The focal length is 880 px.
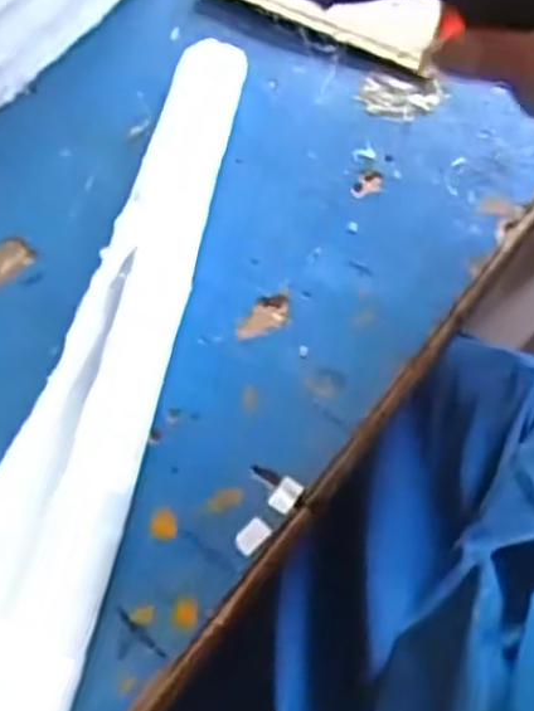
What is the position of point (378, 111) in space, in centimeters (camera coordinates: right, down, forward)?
(5.5, -12.0, 42.2)

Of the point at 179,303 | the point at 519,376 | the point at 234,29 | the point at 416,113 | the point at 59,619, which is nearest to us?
the point at 59,619

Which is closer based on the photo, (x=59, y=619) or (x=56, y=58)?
(x=59, y=619)

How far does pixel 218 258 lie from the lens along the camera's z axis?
1.254 ft

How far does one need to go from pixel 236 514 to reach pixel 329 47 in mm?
251

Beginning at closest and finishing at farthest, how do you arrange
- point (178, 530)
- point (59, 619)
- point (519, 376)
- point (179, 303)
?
point (59, 619)
point (178, 530)
point (179, 303)
point (519, 376)

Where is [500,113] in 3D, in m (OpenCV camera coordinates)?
(0.112, -0.116, 0.408)

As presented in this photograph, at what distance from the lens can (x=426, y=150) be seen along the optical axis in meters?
0.405

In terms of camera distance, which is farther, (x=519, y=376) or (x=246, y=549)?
(x=519, y=376)

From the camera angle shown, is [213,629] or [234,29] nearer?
[213,629]

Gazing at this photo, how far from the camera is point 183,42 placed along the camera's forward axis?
0.456 m

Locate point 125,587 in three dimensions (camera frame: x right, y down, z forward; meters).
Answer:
(-0.048, 0.078, 0.317)

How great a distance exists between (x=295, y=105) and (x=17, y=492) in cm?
23.3

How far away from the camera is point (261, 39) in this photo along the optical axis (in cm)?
45.4

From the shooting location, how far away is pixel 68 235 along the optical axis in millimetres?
402

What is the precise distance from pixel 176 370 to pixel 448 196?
0.476 ft

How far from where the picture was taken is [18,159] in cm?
42.6

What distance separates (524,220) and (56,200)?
0.704ft

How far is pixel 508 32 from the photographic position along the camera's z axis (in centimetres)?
31.7

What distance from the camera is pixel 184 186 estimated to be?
0.390 metres

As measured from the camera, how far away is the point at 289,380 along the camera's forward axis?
1.160 ft

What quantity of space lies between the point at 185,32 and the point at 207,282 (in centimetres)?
16.7

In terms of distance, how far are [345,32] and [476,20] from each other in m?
0.135
